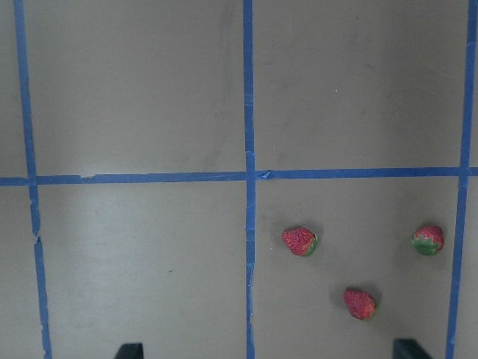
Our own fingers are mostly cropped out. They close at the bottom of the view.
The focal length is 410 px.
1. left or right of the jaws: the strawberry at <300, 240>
right
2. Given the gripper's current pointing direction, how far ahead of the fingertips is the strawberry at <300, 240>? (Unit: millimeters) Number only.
278
